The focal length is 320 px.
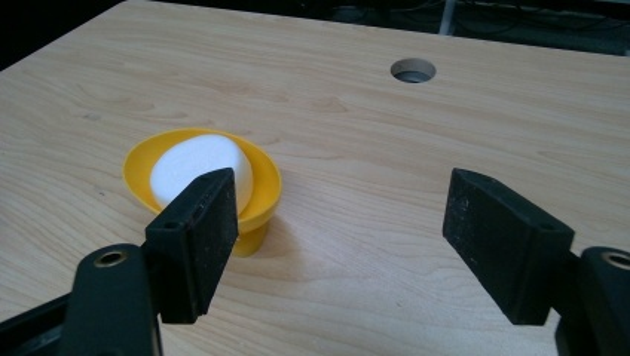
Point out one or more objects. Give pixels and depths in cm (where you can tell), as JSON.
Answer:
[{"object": "block", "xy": [196, 168]}, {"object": "cup", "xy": [260, 178], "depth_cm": 22.7}]

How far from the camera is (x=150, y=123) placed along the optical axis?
34.8cm

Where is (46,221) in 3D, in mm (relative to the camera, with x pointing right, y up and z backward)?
(-233, -38, -278)

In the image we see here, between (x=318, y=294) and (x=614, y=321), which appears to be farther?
(x=318, y=294)

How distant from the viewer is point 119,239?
0.848ft

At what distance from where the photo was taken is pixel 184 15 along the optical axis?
1.677 feet

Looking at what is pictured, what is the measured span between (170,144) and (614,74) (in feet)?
1.405

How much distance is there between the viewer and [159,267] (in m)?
0.068

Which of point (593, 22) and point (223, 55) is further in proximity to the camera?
point (593, 22)

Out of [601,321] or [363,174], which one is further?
[363,174]

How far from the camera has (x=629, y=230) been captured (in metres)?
0.222

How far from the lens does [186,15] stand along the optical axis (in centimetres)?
51.0

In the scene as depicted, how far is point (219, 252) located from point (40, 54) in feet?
1.929

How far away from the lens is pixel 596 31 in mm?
1620

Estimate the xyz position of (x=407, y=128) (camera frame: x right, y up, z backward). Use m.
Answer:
(0.088, 0.047, -0.305)

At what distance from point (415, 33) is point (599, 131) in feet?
0.749

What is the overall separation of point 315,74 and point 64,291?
0.308 m

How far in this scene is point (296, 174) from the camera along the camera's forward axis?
0.283m
